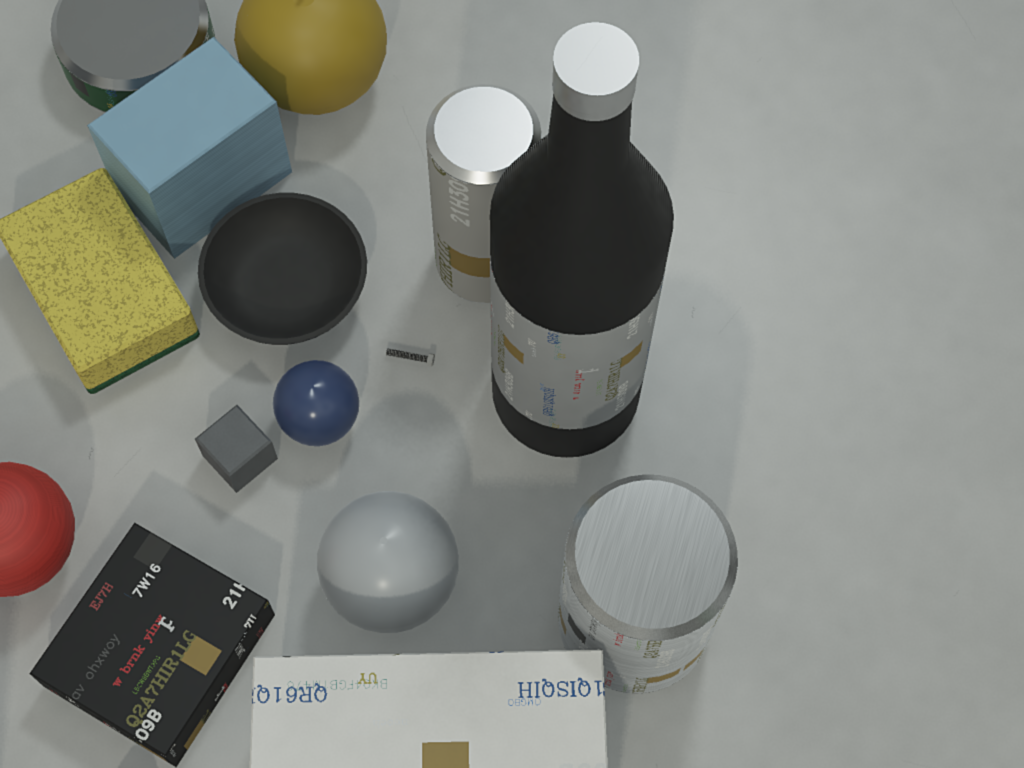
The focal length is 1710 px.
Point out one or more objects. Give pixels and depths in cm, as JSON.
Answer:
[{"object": "sponge", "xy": [98, 280], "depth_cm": 86.2}, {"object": "ball", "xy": [387, 562], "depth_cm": 77.2}]

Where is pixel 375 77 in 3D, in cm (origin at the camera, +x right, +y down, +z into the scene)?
(-7.3, -16.4, 91.2)

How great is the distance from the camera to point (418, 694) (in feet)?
2.399

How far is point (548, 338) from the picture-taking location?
73.1 cm

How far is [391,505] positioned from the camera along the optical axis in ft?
2.582

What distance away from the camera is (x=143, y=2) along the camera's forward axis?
0.923 m

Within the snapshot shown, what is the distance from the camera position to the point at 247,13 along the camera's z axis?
2.912 feet

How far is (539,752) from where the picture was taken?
722 mm

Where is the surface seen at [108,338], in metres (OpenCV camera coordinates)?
(-0.201, -0.023, 0.850)

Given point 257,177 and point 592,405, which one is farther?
point 257,177

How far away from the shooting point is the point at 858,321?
89.1 centimetres

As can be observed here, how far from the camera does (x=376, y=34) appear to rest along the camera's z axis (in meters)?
0.895

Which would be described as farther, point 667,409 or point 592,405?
point 667,409

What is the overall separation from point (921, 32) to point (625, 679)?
0.416 m

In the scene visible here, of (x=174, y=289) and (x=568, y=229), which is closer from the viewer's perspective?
(x=568, y=229)

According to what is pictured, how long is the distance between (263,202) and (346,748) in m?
0.307

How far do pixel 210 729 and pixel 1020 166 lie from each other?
519 millimetres

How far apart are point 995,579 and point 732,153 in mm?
267
